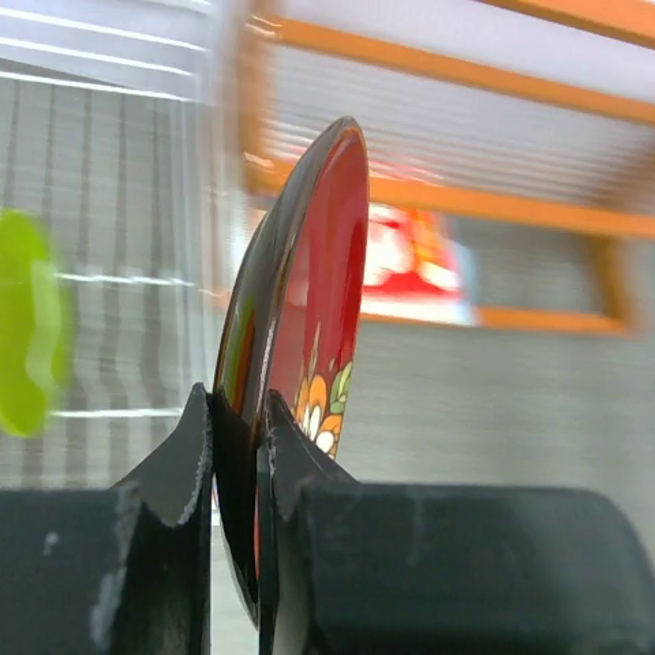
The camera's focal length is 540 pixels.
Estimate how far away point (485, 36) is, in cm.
41.6
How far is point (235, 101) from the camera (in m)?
0.367
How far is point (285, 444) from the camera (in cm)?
9.9
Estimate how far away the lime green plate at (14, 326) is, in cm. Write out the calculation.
True size ≈ 14.5 cm
Edges: (15, 210), (15, 434)
Size in the image = 434 - 210 = 224 px
Depth = focal length * true size / size in the image = 540 * 14.5 / 224 = 35.0 cm
